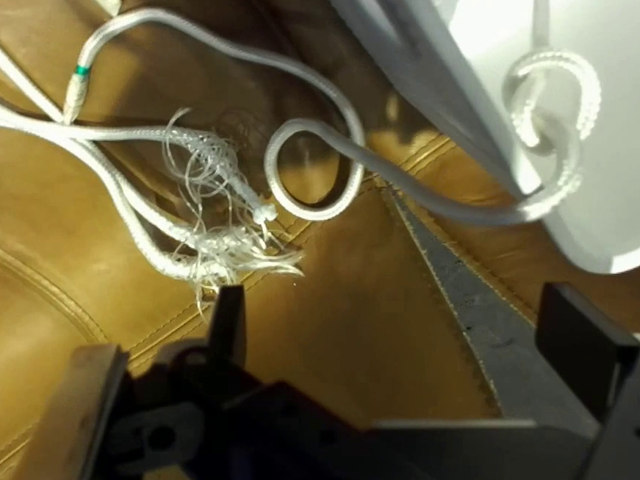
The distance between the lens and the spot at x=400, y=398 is 225 millimetres.
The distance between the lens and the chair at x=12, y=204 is 294 millimetres.
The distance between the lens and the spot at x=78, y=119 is 278 millimetres.
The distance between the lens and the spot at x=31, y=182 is 289 millimetres.
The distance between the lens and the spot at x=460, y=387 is 217 millimetres.
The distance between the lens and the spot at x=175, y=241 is 318 millimetres.
